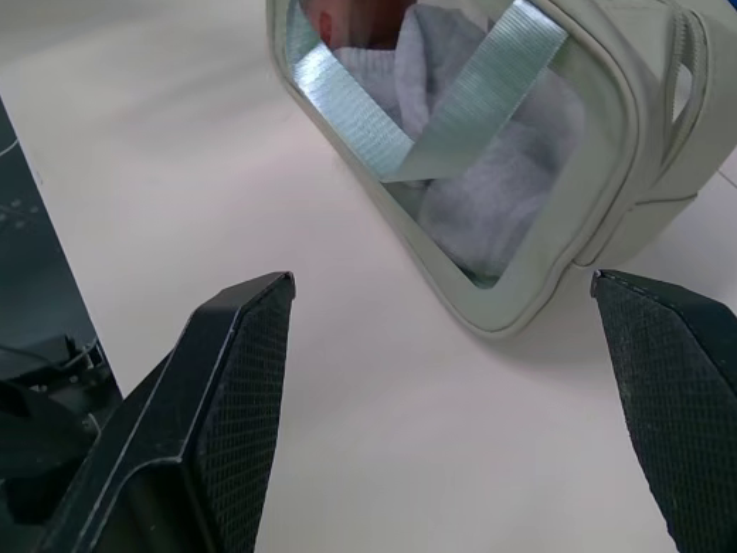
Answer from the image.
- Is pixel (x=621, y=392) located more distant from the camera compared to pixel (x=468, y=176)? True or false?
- false
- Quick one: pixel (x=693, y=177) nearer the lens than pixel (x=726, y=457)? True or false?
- false
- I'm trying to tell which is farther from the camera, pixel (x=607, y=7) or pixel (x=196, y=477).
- Pixel (x=607, y=7) sits farther back.
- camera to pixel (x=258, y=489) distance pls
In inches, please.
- It's roughly 3.0 inches from the lens.
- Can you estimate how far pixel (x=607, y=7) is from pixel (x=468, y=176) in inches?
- My estimate is 3.5 inches.
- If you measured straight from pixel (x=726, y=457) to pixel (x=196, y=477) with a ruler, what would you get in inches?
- I get 2.3 inches.
